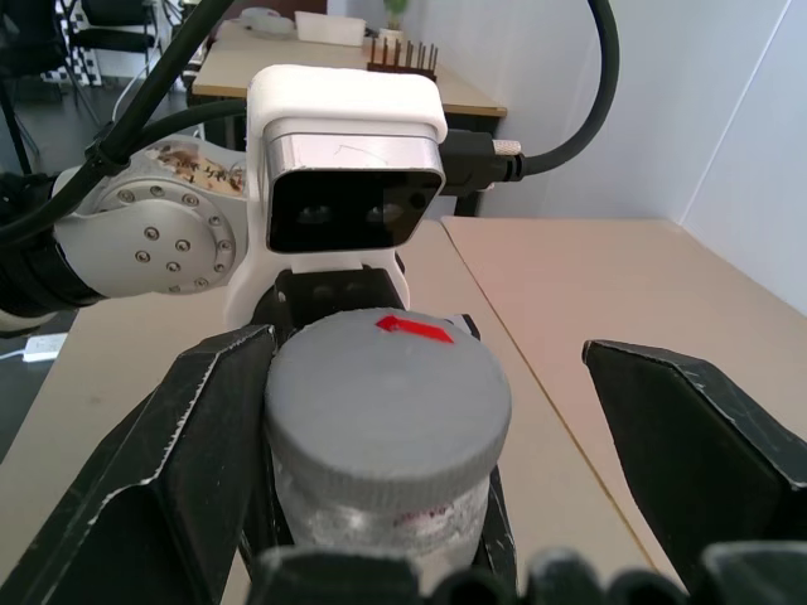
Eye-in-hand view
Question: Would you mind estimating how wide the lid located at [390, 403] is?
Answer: It's about 1.7 inches across.

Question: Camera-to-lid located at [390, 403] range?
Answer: That's 3.4 inches.

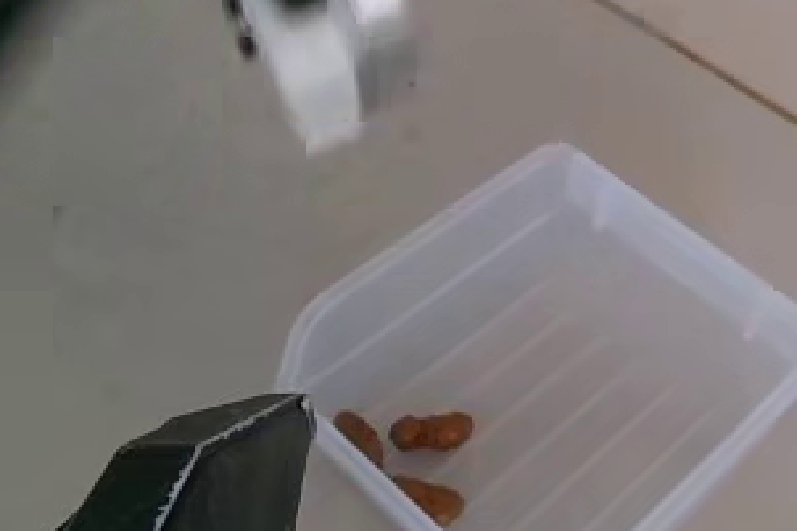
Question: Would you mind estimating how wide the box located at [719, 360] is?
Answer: It's about 4.1 inches across.

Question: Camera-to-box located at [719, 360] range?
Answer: That's 12.1 inches.

